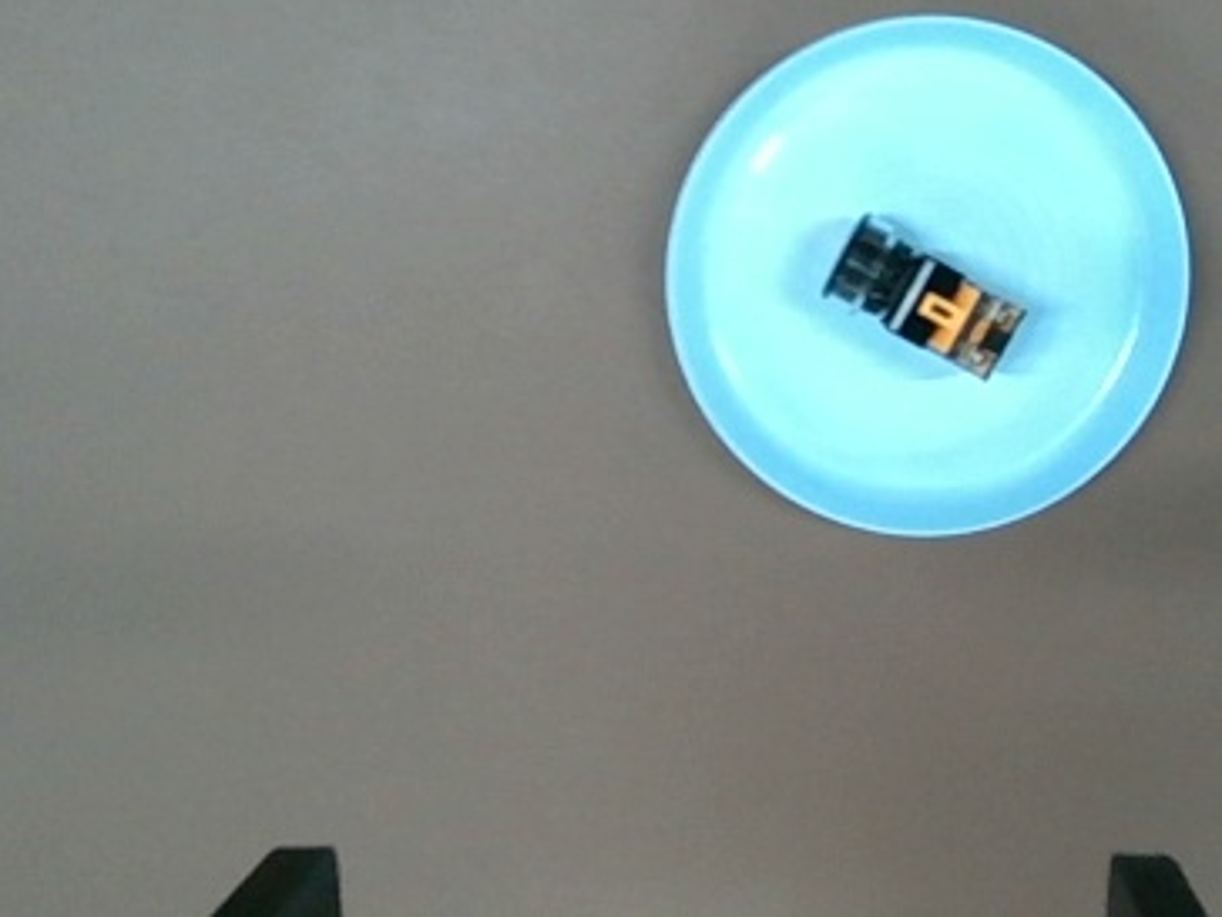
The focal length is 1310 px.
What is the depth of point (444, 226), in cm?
49.1
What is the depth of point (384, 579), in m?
0.522
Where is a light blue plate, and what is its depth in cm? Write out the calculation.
Location: (965, 132)
Endpoints: (666, 277), (1186, 277)
Size in pixels = 1186 - 666 = 520 px
Physical size ≈ 18.6 cm
Depth = focal length * physical size / size in pixels = 1310 * 18.6 / 520 = 46.9 cm
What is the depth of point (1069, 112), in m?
0.458
